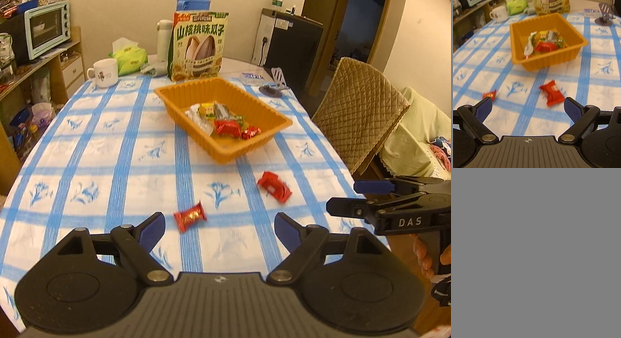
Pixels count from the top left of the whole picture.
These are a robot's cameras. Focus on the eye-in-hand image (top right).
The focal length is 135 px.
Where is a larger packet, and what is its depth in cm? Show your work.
Position in the image: (551, 92)
Opposite edges: (546, 83), (557, 104)
Apparent size = sqrt((557 - 546)^2 + (104 - 83)^2) = 24 px
Real size: about 5.6 cm
Distance from the camera = focal length * real size / apparent size = 135 * 5.6 / 24 = 31.5 cm
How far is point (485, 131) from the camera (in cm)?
6.2
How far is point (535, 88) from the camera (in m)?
0.353
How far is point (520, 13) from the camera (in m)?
0.817
